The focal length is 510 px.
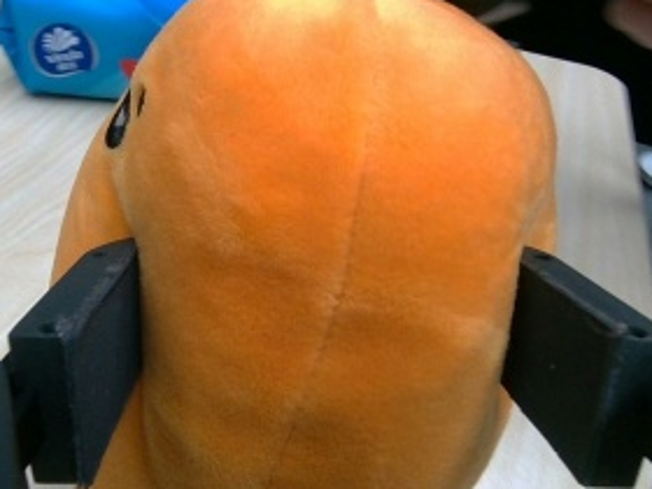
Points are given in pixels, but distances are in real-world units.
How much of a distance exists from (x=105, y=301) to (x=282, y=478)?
3.6 cm

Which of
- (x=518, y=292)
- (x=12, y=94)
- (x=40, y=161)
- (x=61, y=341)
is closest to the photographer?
(x=61, y=341)

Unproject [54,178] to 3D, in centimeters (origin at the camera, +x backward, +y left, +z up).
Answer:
(-22.8, 13.0, 3.2)

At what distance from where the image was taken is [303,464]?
73 millimetres

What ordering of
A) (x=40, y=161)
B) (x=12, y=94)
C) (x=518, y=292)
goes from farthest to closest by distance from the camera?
1. (x=12, y=94)
2. (x=40, y=161)
3. (x=518, y=292)

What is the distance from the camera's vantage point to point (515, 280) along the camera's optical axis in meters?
0.086

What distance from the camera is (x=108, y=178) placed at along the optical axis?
8.6 cm

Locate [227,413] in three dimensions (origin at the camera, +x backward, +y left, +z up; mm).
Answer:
(-73, 15, -25)

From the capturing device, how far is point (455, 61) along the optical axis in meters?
0.075

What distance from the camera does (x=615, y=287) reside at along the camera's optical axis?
9.11 inches

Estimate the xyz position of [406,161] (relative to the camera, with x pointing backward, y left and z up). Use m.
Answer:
(-0.070, -0.011, 0.011)

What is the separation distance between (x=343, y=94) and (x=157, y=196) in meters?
0.031

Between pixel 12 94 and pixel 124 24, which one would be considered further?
pixel 12 94

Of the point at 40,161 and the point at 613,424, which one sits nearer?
the point at 613,424

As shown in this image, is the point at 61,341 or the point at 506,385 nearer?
the point at 61,341

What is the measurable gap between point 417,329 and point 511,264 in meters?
0.020

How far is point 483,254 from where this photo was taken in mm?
77

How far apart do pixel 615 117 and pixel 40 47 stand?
1.132ft

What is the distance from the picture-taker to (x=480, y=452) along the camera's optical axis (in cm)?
8.9

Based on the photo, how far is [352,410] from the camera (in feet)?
0.238

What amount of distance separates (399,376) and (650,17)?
0.167 meters

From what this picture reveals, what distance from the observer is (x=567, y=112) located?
33.7cm

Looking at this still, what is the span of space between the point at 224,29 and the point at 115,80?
0.225m
